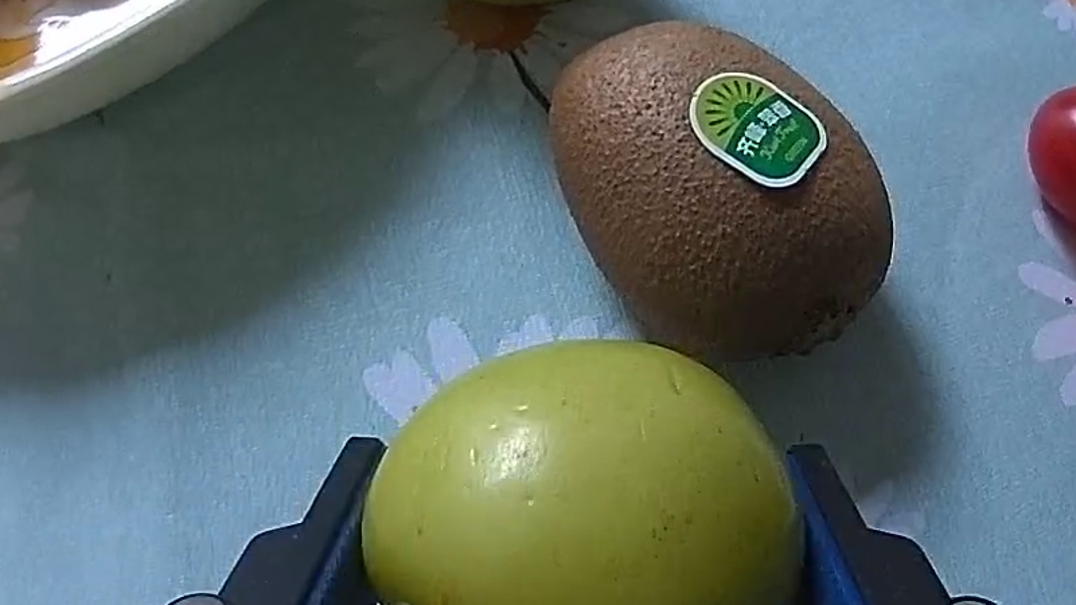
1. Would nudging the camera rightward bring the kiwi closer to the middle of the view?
Yes.
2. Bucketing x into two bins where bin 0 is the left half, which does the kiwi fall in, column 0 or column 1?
Column 1.
